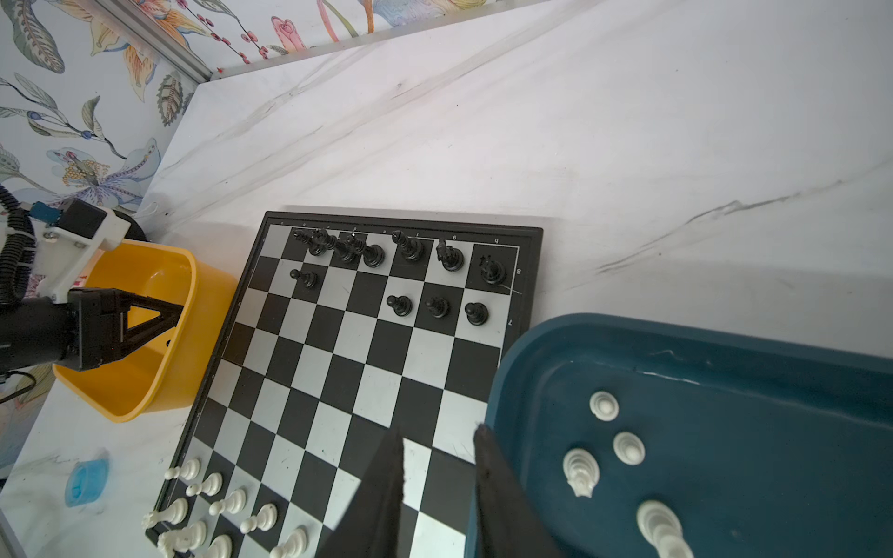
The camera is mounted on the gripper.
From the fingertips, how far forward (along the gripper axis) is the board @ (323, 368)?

Approximately 14.4 cm.

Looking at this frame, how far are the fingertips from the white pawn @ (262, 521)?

I estimate 23.7 cm.

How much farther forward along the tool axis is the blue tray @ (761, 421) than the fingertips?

5.1 cm from the fingertips.

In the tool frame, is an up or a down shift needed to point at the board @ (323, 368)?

Go down.

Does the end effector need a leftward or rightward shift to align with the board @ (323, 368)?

Going by the photo, left.

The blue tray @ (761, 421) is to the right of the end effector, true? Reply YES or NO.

YES

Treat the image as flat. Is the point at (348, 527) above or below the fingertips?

The point at (348, 527) appears below the fingertips in the image.

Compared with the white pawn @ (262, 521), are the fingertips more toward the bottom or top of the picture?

The fingertips are nearer the top of the picture than the white pawn @ (262, 521).

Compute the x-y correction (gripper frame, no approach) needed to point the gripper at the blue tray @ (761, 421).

It's 17.8 cm right and 5.9 cm down.

